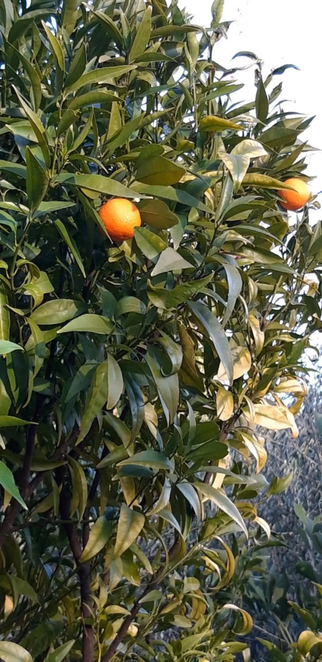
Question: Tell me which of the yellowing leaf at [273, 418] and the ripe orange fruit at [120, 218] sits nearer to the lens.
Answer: ripe orange fruit

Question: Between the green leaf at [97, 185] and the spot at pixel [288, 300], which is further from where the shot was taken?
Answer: spot at pixel [288, 300]

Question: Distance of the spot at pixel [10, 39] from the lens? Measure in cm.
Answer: 114.0

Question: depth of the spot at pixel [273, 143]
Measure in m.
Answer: 1.238

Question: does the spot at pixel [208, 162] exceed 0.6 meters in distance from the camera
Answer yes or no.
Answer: yes

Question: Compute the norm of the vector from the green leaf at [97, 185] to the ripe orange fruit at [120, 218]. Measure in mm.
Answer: 75

